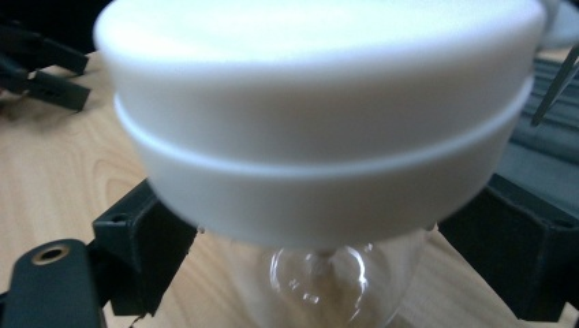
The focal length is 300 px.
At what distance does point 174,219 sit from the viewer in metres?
0.08

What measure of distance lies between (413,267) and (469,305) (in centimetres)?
2.5

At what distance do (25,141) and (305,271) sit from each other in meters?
0.26

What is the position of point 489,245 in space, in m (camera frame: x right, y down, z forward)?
(0.050, 0.020, 0.073)

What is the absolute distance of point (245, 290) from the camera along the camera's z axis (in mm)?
133

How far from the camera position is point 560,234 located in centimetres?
5.9

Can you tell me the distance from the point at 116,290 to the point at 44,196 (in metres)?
0.18

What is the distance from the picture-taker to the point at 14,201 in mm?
192

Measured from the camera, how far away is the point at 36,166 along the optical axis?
0.22 metres

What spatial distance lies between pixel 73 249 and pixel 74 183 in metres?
0.17

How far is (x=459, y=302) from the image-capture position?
0.12 m

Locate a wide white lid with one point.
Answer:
(321,103)

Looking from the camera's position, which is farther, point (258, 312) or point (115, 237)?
point (258, 312)

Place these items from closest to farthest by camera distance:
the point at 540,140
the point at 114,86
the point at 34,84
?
the point at 540,140, the point at 34,84, the point at 114,86

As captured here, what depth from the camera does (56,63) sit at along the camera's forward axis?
0.32 m

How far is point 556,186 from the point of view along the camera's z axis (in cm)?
13.9

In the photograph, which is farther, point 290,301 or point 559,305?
point 290,301

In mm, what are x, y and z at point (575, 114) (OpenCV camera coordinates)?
(156, -27, 160)
